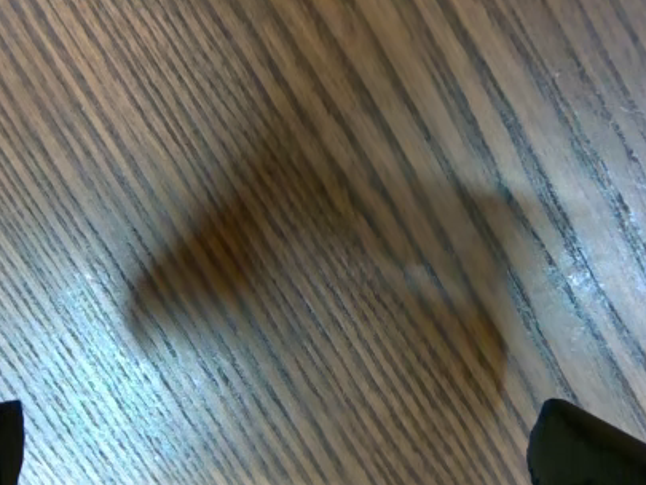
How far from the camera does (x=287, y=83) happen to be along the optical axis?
104 millimetres

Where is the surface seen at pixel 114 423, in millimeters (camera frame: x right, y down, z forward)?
(-52, 45, 122)

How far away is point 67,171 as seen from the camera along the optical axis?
109 mm

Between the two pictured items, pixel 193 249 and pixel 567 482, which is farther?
pixel 193 249

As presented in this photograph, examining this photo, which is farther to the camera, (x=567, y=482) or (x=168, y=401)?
(x=168, y=401)

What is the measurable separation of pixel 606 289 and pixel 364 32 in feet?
0.230

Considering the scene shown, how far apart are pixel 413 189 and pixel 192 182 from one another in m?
0.046

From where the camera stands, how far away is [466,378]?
11.6 centimetres

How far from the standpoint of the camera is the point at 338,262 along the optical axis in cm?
11.1

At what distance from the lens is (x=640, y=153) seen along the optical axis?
105 millimetres

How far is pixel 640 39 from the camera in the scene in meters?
0.101

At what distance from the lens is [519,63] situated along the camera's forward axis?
0.102m

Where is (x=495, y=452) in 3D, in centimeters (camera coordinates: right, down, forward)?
(3.8, 4.7, 12.0)

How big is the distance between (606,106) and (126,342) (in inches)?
4.36

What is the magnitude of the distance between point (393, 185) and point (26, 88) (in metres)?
0.081

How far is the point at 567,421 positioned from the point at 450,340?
1.15 inches

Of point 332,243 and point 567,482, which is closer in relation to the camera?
point 567,482

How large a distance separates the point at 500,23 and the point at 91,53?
81 millimetres

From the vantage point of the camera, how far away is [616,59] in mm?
102

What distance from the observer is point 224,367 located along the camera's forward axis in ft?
0.386

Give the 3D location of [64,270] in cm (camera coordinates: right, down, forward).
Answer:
(-6.0, 0.7, 11.4)
